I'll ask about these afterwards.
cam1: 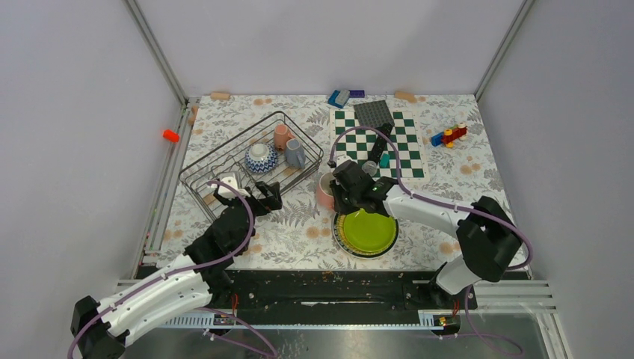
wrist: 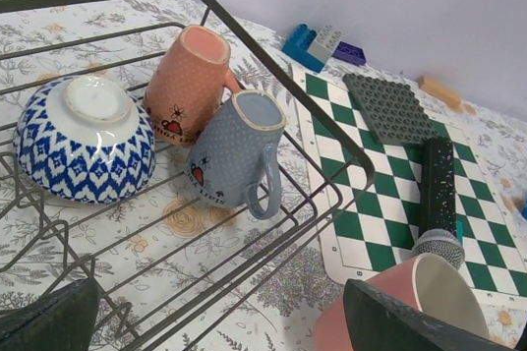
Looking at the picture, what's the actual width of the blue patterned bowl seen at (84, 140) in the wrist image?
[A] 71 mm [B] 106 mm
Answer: B
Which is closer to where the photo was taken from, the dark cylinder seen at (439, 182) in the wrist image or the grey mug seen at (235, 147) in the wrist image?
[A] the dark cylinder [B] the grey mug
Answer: B
